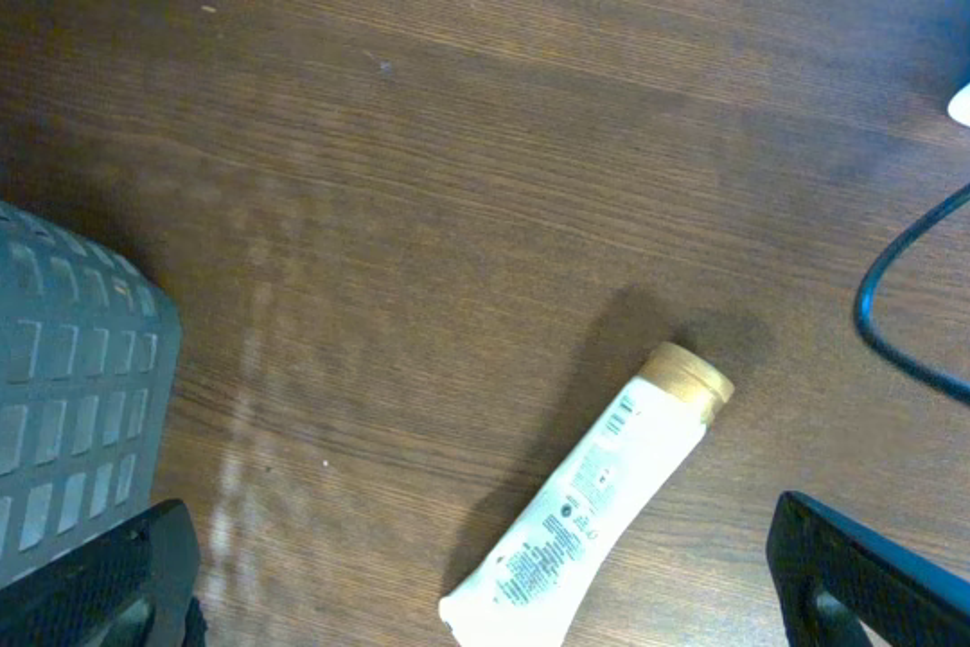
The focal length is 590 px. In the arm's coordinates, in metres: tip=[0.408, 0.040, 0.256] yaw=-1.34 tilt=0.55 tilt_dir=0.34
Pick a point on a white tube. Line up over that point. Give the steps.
White tube: at (511, 608)
Where the gripper would land: (509, 420)
Offset right in the image: about 0.003 m
Offset up in the image: about -0.098 m
Image right, in the arm's axes = (cos(yaw), sin(yaw)) = (cos(-1.34), sin(-1.34)) = (0.229, -0.973)
Image up, in the arm's axes = (-sin(yaw), cos(yaw)) = (0.973, 0.229)
Move = offset right * image right + offset up * image up = 0.003 * (0.229, -0.973) + (-0.098) * (0.973, 0.229) = (-0.095, -0.025) m
New position = tip + move = (0.408, 0.040) + (-0.095, -0.025) = (0.313, 0.015) m
Length of the move = sqrt((-0.095)^2 + (-0.025)^2) = 0.098 m
Lined up already (within 0.02 m)? 0.098 >= 0.02, so no
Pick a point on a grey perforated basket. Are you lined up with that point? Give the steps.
Grey perforated basket: at (44, 326)
Where the gripper would land: (509, 420)
Offset right in the image: about -0.188 m
Offset up in the image: about 0.044 m
Image right, in the arm's axes = (cos(yaw), sin(yaw)) = (cos(-1.34), sin(-1.34)) = (0.229, -0.973)
Image up, in the arm's axes = (-sin(yaw), cos(yaw)) = (0.973, 0.229)
Move = offset right * image right + offset up * image up = -0.188 * (0.229, -0.973) + 0.044 * (0.973, 0.229) = (0.000, 0.193) m
New position = tip + move = (0.408, 0.040) + (0.000, 0.193) = (0.408, 0.233) m
Length of the move = sqrt(0.000^2 + 0.193^2) = 0.193 m
Lined up (within 0.02 m)? 0.193 >= 0.02, so no
